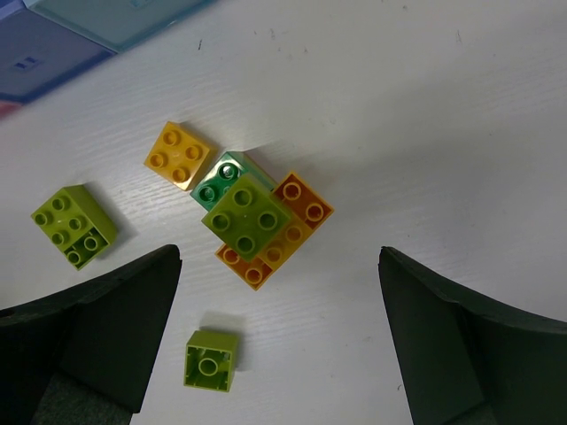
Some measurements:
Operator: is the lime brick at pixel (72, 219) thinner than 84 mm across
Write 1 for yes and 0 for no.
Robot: 1
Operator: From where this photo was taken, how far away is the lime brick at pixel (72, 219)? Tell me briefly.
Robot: It's 220 mm away.
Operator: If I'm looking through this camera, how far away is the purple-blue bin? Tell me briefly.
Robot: 191 mm from the camera.
